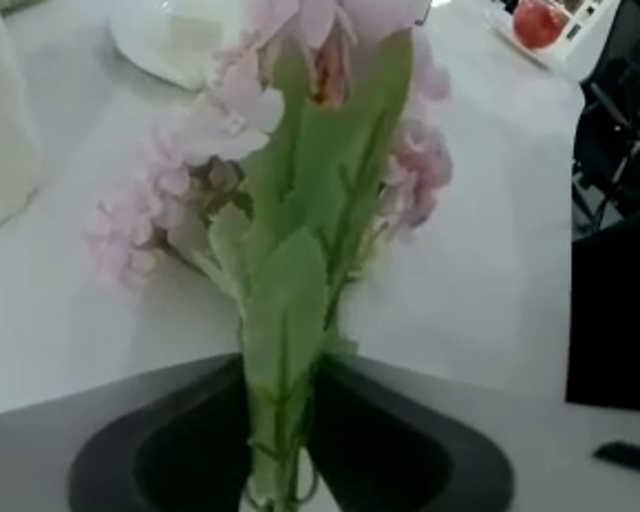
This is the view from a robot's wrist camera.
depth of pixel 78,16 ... 6.5 in.
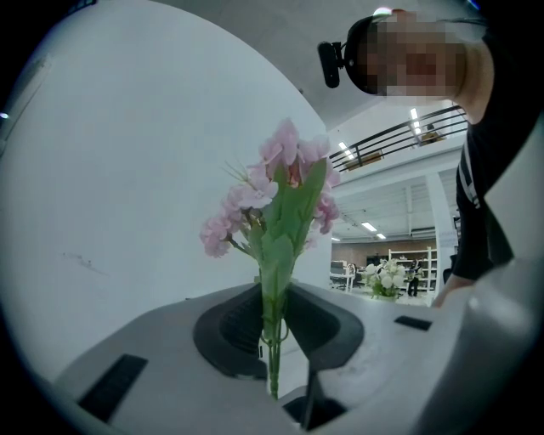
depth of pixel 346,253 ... 230.2 in.
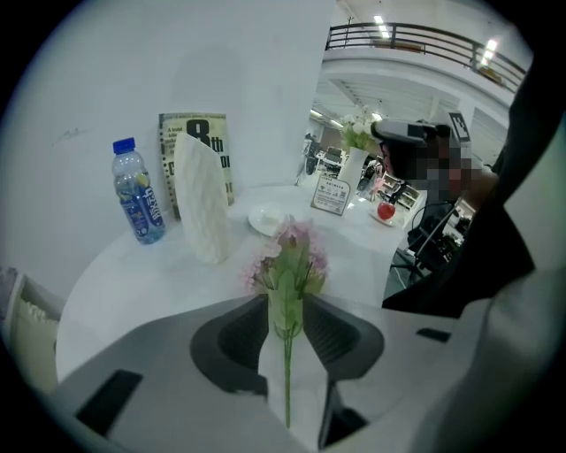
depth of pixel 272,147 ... 18.7 in.
